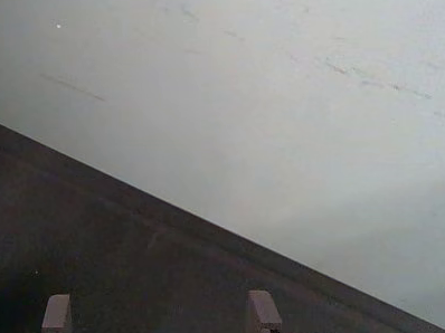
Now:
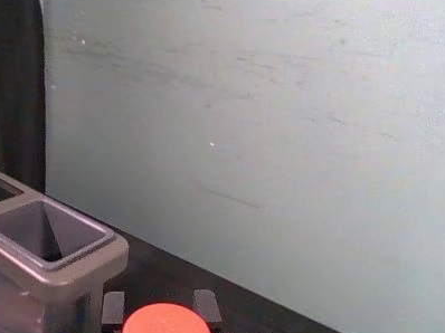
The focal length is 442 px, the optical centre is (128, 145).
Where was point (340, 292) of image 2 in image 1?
[167, 184]
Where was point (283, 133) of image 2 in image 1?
[135, 21]
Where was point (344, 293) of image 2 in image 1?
[171, 185]
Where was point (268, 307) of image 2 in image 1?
[110, 183]
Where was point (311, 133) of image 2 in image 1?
[162, 24]
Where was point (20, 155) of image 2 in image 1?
out of view
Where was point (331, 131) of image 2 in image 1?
[182, 24]
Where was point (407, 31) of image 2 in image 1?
out of view
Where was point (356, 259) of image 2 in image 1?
[186, 154]
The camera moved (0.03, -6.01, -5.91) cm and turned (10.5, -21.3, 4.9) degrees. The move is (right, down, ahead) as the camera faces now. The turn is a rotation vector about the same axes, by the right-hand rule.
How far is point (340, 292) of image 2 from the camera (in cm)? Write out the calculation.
Same point in image 1: (167, 184)
Lens distortion: small
Corrected for the turn = (167, 184) rotated by (-10.5, 21.3, -4.9) degrees = (360, 266)
Shift in y = 266 − 292 = -26 px
Pixels from centre = 266 − 145 = 121 px
Depth = (focal length × move down − pixels from centre × move ahead) ÷ shift = (442 × (-6.01) − 121 × (-5.91)) ÷ (-26) = (-2656.42 − (-715.11)) ÷ (-26) = -1941.31 ÷ (-26) = 74.7 cm
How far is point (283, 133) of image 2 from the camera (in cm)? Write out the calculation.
Same point in image 1: (135, 21)
Lens distortion: small
Corrected for the turn = (135, 21) rotated by (-10.5, 21.3, -4.9) degrees = (297, 92)
Shift in y = 92 − 133 = -41 px
Pixels from centre = 92 − 145 = -53 px
Depth = (focal length × move down − pixels from centre × move ahead) ÷ shift = (442 × (-6.01) − (-53) × (-5.91)) ÷ (-41) = (-2656.42 − 313.23) ÷ (-41) = -2969.65 ÷ (-41) = 72.4 cm
